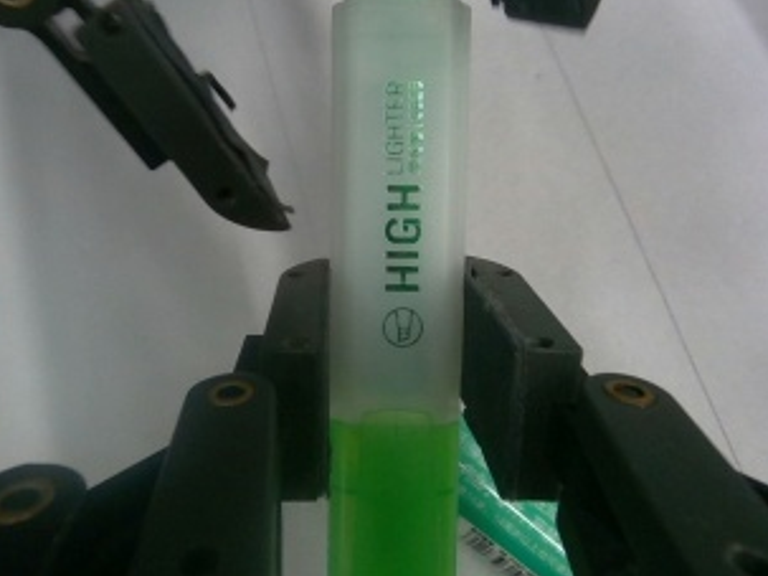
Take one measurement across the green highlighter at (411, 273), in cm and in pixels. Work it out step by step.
True size ≈ 2.0 cm
Endpoints: (333, 273), (462, 274)
Apparent size = √((462 - 333)² + (274 - 273)²) = 129 px
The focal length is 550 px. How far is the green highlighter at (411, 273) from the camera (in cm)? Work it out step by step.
Depth = focal length × true size / apparent size = 550 × 2.0 / 129 = 8.5 cm
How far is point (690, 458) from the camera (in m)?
0.060
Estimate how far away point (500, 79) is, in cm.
17.7
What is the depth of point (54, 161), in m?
0.179
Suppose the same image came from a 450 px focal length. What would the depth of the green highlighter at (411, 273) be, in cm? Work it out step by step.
Depth = focal length × true size / apparent size = 450 × 2.0 / 129 = 7.0 cm
